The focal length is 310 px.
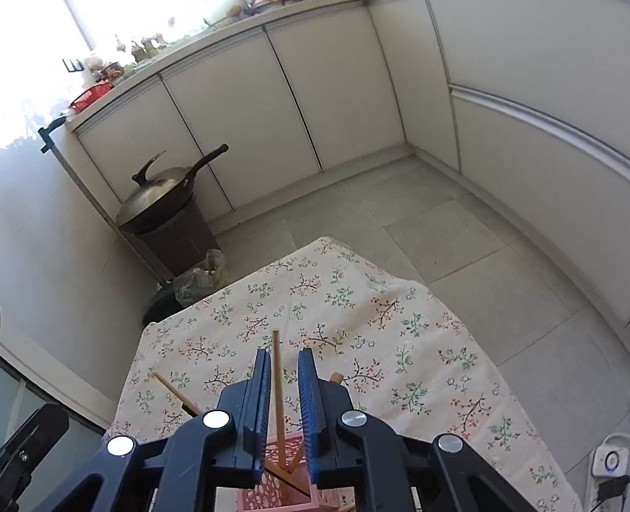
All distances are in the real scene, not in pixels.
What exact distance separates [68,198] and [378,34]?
48.74 inches

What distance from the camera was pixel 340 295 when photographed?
48.7cm

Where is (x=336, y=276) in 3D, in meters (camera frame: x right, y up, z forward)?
(0.036, -0.035, 0.526)

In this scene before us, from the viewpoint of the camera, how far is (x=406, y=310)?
17.39 inches

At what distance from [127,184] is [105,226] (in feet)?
0.702

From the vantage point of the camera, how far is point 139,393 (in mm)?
455

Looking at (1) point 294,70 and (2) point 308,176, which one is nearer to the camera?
(1) point 294,70

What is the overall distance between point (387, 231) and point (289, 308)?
601mm

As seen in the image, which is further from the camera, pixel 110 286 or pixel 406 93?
pixel 406 93

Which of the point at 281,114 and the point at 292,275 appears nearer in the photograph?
the point at 292,275

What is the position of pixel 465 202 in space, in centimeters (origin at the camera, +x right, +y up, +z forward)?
(53.4, 19.7, 99.5)

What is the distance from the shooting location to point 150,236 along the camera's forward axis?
0.918m

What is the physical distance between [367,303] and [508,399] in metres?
0.250

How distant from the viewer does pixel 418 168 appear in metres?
1.250

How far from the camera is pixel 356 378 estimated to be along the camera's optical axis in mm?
383

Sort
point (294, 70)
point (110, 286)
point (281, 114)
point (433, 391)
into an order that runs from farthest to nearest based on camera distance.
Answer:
point (281, 114)
point (294, 70)
point (110, 286)
point (433, 391)

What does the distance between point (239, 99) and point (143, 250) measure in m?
0.644

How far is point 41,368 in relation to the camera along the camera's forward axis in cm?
35.3

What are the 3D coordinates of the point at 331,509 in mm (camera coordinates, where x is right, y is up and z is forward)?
(26, -274, 256)

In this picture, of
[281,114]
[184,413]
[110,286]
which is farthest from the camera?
[281,114]

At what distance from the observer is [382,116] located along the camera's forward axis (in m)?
1.180

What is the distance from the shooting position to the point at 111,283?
0.838 metres

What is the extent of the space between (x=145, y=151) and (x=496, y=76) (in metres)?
1.153
